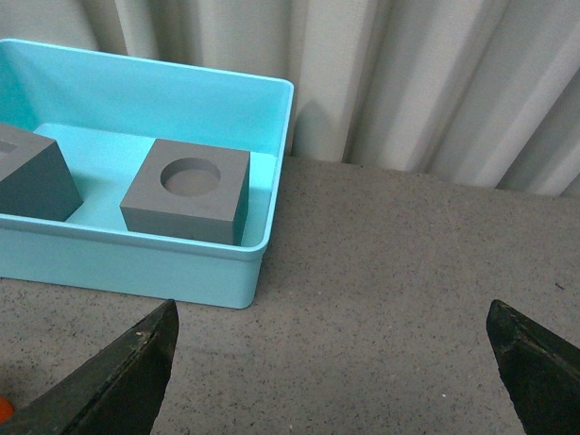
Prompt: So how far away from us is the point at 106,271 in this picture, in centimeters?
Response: 29.4cm.

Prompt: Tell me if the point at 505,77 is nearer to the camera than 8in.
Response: No.

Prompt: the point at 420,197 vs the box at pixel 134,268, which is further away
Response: The point at 420,197.

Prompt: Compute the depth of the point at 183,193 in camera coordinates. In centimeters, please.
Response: 32.1cm.

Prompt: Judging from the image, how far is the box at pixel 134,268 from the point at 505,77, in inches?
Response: 17.4in.

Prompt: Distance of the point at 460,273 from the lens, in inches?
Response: 15.3in.

